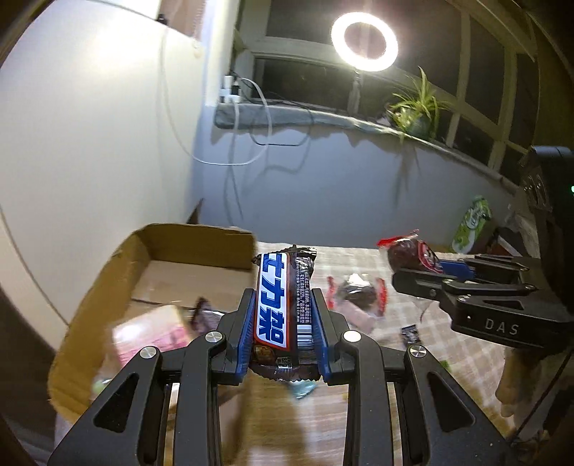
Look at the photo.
Between the surface at (208, 314) and the surface at (406, 259), which is further from where the shot was taken?
Options: the surface at (208, 314) | the surface at (406, 259)
the surface at (208, 314)
Between the potted plant located at (418, 111) and the small dark wrapper located at (201, 315), which is further from where the shot was taken?
Options: the potted plant | the small dark wrapper
the potted plant
Between the chocolate bar located at (283, 308) and the cardboard box located at (118, 265), which is further from where the shot was taken?
Options: the cardboard box | the chocolate bar
the cardboard box
Between the surface at (322, 258) and the small black sachet located at (411, 333), which is further from where the shot was taken?
Options: the surface at (322, 258) | the small black sachet located at (411, 333)
the surface at (322, 258)
Between the surface at (260, 72) and the surface at (163, 85), which is further from where the shot was taken?
Options: the surface at (163, 85) | the surface at (260, 72)
the surface at (260, 72)
Between the surface at (181, 333) and the surface at (371, 60), which is further from where the shot was taken?
Options: the surface at (371, 60) | the surface at (181, 333)
the surface at (371, 60)
